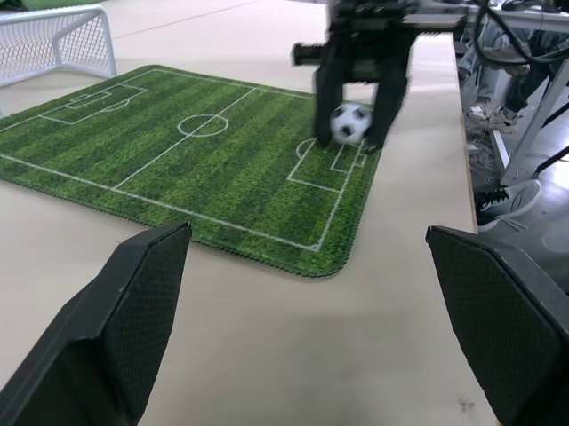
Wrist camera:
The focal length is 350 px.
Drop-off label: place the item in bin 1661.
**Question:** Give the depth of pixel (381, 96) relative to the camera. Use cm. Round it. Tell me briefly.
**Answer:** The depth of pixel (381, 96) is 20 cm.

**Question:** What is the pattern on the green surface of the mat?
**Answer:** Light and dark stripes with white pitch lines

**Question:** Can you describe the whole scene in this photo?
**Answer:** A pale tabletop holds a green mat printed like a sports pitch, with a small white goal frame at its far left. A blurry dark robotic gripper is around a small black and white ball over the right end of the mat. Two dark gripper fingers show at the bottom of the view, and cables and shoes can be seen on the floor to the right.

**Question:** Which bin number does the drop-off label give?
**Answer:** The label gives bin number 1661.

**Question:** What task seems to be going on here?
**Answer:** Picking up or placing a toy soccer ball

